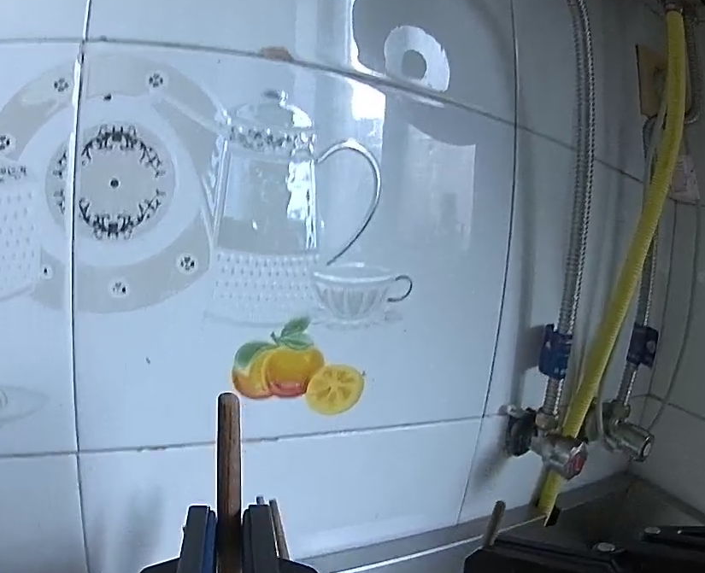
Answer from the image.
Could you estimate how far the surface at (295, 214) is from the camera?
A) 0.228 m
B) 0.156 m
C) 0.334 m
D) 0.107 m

C) 0.334 m

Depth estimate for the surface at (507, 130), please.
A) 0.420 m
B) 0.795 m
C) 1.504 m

A) 0.420 m

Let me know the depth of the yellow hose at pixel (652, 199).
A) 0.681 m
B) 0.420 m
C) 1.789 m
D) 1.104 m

B) 0.420 m

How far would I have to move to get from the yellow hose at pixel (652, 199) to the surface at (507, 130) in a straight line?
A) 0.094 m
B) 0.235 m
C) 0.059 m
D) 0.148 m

D) 0.148 m

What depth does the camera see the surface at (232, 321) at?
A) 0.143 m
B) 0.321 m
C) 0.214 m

B) 0.321 m

